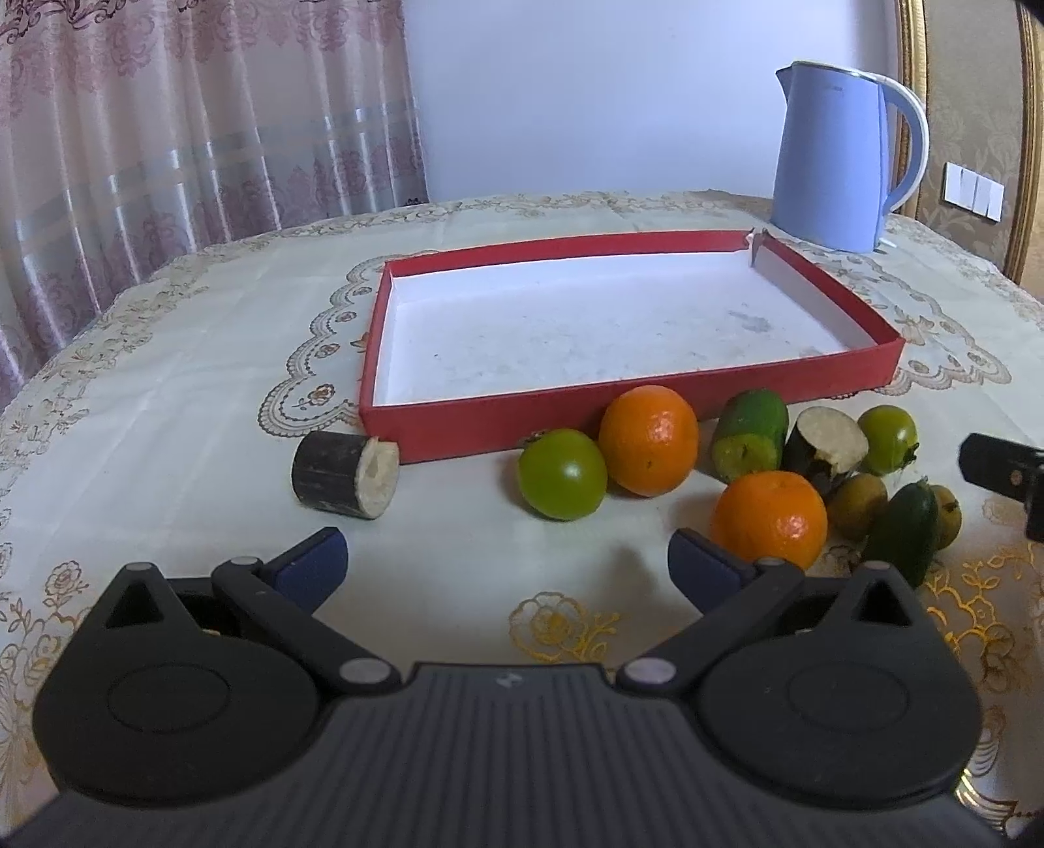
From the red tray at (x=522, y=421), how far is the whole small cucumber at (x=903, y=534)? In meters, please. 0.161m
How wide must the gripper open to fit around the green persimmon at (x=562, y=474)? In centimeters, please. 3.3cm
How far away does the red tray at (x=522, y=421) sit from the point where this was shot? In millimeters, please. 206mm
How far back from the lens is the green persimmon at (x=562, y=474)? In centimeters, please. 17.5cm
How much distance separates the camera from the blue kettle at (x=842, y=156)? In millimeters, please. 397mm
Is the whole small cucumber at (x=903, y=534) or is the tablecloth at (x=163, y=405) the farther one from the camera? the tablecloth
